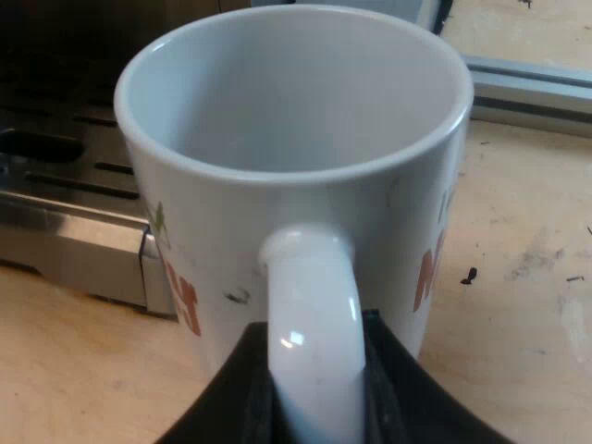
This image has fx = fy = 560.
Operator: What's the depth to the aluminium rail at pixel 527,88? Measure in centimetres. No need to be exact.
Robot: About 37cm.
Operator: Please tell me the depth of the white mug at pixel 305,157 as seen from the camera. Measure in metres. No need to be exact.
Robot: About 0.19m.
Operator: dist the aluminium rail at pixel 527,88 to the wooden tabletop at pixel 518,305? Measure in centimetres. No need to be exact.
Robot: About 15cm.
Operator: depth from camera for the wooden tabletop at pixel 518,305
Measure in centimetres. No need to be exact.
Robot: About 30cm.
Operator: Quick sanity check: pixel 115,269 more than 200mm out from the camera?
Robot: Yep.
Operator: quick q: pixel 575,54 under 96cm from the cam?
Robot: Yep.
